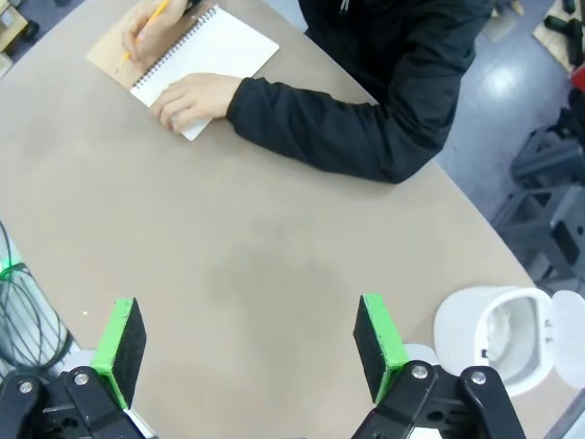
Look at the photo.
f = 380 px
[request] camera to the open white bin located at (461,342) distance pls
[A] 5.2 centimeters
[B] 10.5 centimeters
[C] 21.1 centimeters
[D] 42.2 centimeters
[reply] D
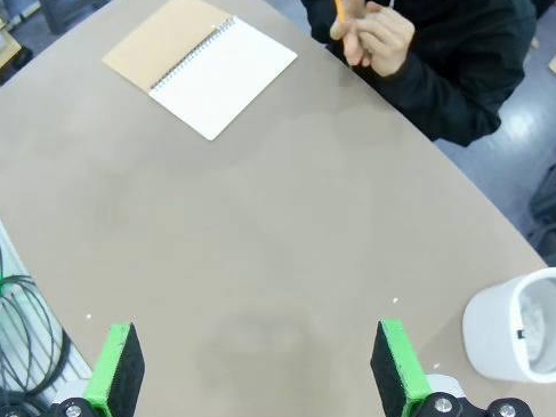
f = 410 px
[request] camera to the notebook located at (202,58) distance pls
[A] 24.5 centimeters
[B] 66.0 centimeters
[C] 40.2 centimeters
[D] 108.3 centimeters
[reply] B
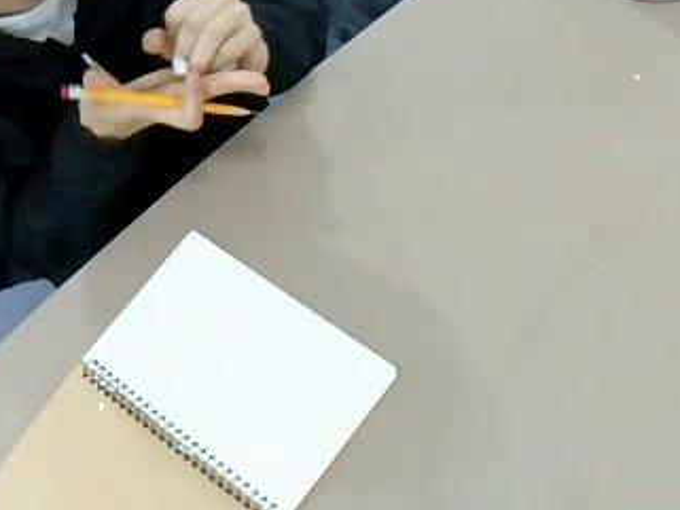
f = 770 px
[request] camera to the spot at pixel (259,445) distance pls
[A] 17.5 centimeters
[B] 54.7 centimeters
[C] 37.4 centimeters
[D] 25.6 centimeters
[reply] B
